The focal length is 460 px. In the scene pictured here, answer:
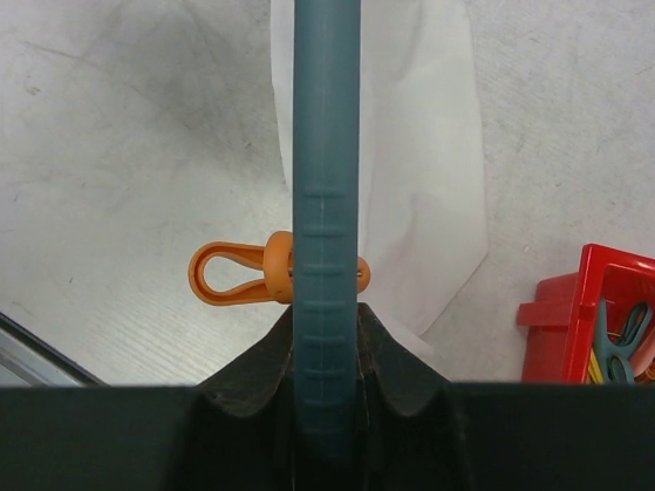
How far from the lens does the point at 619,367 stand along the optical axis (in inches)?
9.68

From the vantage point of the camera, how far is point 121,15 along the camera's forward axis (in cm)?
34.1

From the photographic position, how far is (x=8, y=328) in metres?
0.30

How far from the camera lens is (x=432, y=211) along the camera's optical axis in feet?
1.01

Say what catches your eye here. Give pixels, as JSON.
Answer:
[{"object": "hanger bar", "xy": [326, 178]}, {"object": "orange clip", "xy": [240, 274]}]

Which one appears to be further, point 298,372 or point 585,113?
point 585,113

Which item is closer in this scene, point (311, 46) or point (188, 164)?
point (311, 46)

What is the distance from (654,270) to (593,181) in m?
0.11

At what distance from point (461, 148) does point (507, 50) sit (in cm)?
8.3

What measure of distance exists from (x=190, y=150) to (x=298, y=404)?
27.0cm

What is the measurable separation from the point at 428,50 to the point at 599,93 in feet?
0.41

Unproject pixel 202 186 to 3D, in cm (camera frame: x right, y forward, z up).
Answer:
(-8.6, 31.6, 4.0)

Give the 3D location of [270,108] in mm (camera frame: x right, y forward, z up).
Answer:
(-40, 324, 96)

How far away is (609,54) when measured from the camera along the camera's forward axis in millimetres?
324

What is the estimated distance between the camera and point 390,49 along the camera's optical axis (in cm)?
33.0

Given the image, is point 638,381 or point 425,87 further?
point 425,87

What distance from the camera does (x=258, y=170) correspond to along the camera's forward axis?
0.32 meters

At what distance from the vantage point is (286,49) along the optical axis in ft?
1.07
